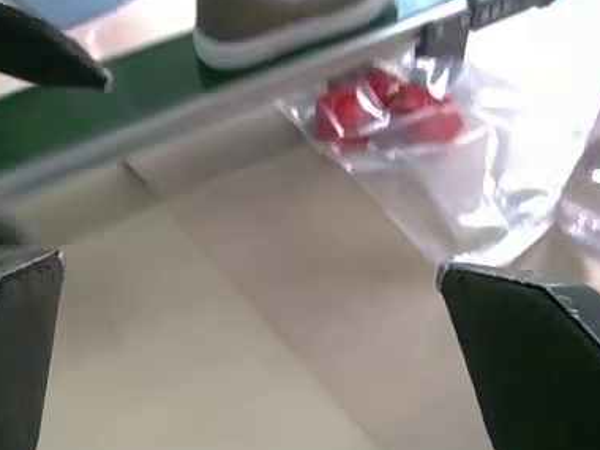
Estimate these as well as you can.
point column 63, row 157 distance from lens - 0.35 metres
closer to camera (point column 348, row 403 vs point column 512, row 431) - point column 512, row 431
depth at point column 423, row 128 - 0.44 metres
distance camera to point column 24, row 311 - 0.08 metres
